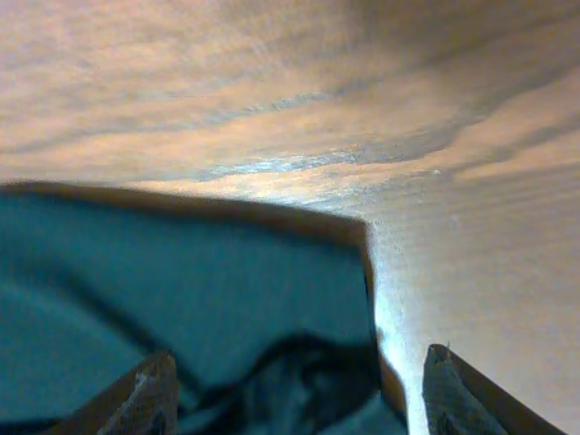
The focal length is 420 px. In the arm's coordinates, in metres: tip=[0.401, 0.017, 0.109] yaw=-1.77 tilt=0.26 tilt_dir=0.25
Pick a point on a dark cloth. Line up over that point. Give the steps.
Dark cloth: at (50, 287)
Spot straight below the gripper: (325, 252)
Gap right in the picture ≈ -0.158 m
Gap up in the picture ≈ -0.027 m
Picture right, in the arm's axes = (cos(yaw), sin(yaw)) = (cos(-1.77), sin(-1.77)) = (-0.198, -0.980)
Picture up, in the arm's axes = (-sin(yaw), cos(yaw)) = (0.980, -0.198)
Move = gap right * picture right + gap up * picture up = -0.158 * (-0.198, -0.980) + (-0.027) * (0.980, -0.198) = (0.005, 0.160) m
New position = tip + move = (0.401, 0.017) + (0.005, 0.160) = (0.406, 0.177) m
Distance to move = sqrt(0.005^2 + 0.160^2) = 0.160 m
Lined up before moving (within 0.02 m)? 0.160 >= 0.02, so no
